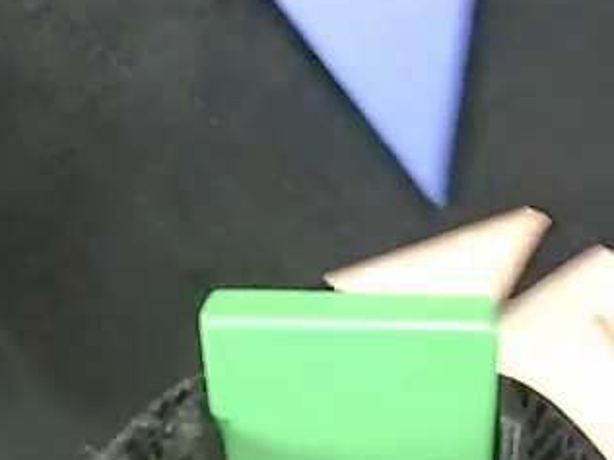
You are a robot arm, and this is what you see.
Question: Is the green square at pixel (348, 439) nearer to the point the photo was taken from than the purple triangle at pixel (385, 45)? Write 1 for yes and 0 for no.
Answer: 1

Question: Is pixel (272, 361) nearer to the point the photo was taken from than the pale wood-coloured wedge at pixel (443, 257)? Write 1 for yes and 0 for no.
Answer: 1

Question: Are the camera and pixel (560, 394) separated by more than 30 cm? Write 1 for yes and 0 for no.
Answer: 0

